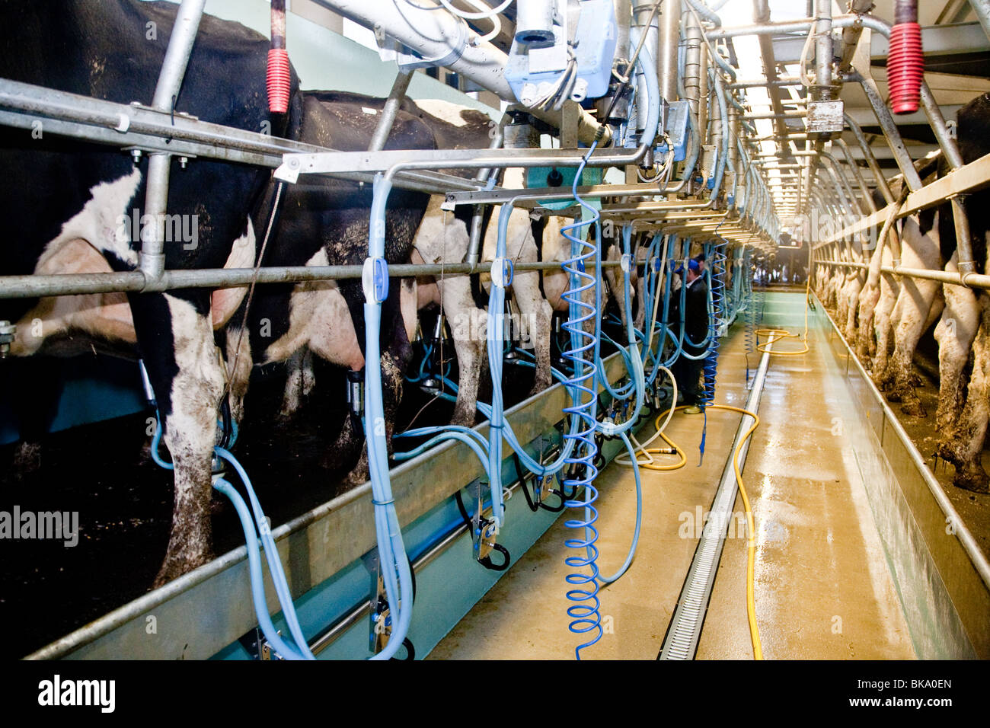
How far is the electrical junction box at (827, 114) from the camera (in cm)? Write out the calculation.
Edge pixels: (806, 116), (843, 116)
Physical size ≈ 15.6 cm
Size in pixels = 843 − 806 = 37 px
Focal length ≈ 610 px
Distance from the camera = focal length × physical size / size in pixels = 610 × 15.6 / 37 = 257.2 cm
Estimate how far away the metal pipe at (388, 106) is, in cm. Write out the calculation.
Edge pixels: (406, 70), (373, 151)
Physical size ≈ 27.4 cm
Size in pixels = √((406 − 373)² + (151 − 70)²) = 87 px
Distance from the camera = focal length × physical size / size in pixels = 610 × 27.4 / 87 = 192.1 cm
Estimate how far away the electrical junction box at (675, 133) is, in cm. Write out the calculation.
Edge pixels: (681, 99), (675, 161)
Physical size ≈ 22.4 cm
Size in pixels = √((681 − 675)² + (161 − 99)²) = 62 px
Distance from the camera = focal length × physical size / size in pixels = 610 × 22.4 / 62 = 220.4 cm
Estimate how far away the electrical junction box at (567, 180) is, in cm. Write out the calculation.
Edge pixels: (526, 183), (602, 182)
Physical size ≈ 24.3 cm
Size in pixels = √((602 − 526)² + (183 − 182)²) = 76 px
Distance from the camera = focal length × physical size / size in pixels = 610 × 24.3 / 76 = 195.0 cm
